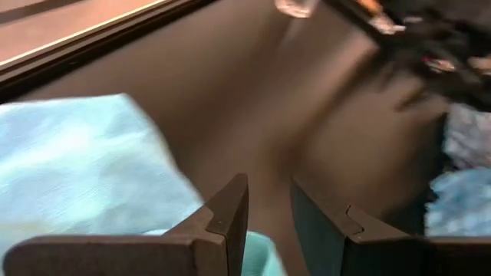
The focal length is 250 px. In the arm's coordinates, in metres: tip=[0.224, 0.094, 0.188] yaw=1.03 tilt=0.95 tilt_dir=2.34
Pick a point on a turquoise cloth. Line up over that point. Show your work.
Turquoise cloth: at (93, 180)
Spot straight below the gripper: (198, 247)
Gap right in the picture ≈ -0.103 m
Gap up in the picture ≈ 0.039 m
Picture right, in the arm's axes = (cos(yaw), sin(yaw)) = (cos(1.03), sin(1.03)) = (0.515, 0.857)
Picture up, in the arm's axes = (-sin(yaw), cos(yaw)) = (-0.857, 0.515)
Move = gap right × picture right + gap up × picture up = -0.103 × (0.515, 0.857) + 0.039 × (-0.857, 0.515) = (-0.086, -0.068) m
New position = tip + move = (0.224, 0.094) + (-0.086, -0.068) = (0.138, 0.026) m
Length of the move = √((-0.086)² + (-0.068)²) = 0.110 m
Lined up before the move (within 0.02 m)? 0.110 ≥ 0.02, so no
